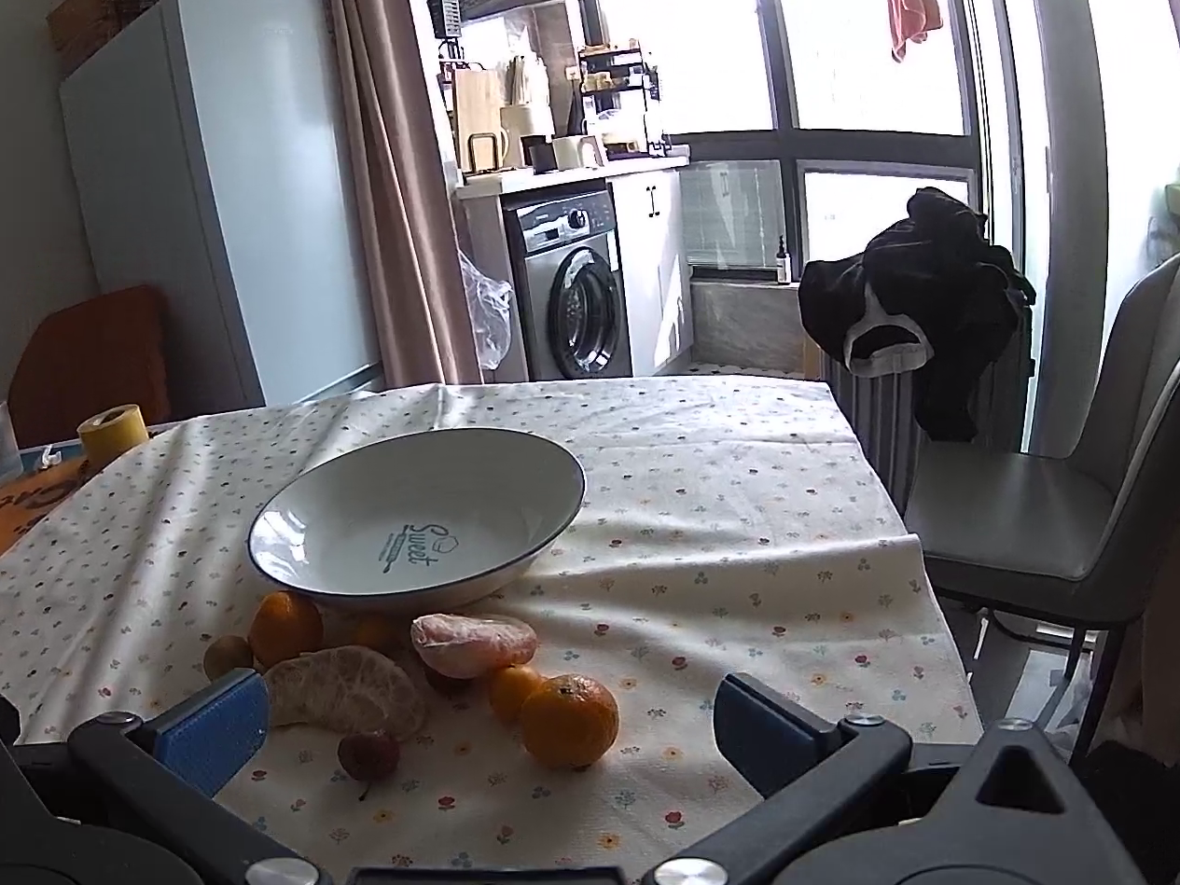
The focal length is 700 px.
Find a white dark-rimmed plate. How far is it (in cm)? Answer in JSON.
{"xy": [544, 459], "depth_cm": 44.6}
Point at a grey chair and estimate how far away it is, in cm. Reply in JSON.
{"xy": [1075, 510], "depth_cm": 78.4}
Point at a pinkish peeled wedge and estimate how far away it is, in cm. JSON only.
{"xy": [474, 643], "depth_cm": 28.3}
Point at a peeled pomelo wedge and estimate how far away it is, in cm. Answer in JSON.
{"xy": [348, 687], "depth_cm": 30.4}
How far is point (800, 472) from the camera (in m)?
0.440
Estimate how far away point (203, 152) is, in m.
0.999
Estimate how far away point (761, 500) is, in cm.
41.6
